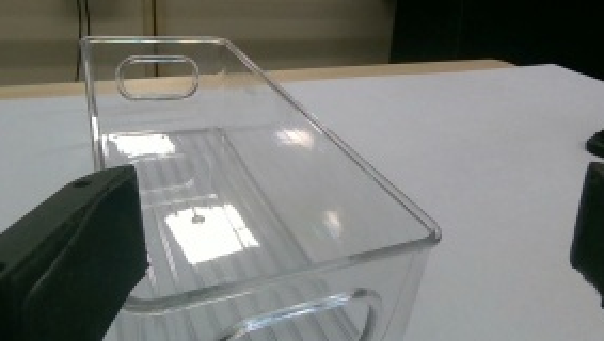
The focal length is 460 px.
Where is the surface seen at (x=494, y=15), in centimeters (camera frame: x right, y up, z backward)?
(64.9, 52.3, -152.6)

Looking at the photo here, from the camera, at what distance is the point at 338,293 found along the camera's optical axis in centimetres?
14.1

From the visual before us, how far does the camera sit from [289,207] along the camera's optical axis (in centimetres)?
26.7

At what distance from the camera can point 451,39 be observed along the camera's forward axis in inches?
62.61

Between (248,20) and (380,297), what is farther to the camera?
(248,20)

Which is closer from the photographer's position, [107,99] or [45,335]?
[45,335]

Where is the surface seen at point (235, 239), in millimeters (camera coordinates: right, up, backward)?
(-36, -38, -259)

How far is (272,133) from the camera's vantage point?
0.878 feet

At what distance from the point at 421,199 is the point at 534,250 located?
0.248 feet

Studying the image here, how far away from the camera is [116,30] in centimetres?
141.8

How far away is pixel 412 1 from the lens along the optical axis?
1.49 m

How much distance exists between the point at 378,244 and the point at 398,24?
146.1cm

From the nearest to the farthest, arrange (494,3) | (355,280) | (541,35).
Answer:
1. (355,280)
2. (541,35)
3. (494,3)

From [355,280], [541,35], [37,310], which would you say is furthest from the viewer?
[541,35]

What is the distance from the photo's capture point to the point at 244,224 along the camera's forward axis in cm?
27.2

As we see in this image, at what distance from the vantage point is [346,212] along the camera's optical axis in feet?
0.67

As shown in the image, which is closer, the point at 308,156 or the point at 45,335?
the point at 45,335

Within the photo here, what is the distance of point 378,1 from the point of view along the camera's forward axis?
192.4cm

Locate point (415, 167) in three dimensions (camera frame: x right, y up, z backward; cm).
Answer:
(8.7, 0.3, -35.5)

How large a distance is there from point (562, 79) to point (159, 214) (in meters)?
0.58

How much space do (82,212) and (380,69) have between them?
61.5cm

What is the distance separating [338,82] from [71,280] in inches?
18.31

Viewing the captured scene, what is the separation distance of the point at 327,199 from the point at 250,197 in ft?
0.30
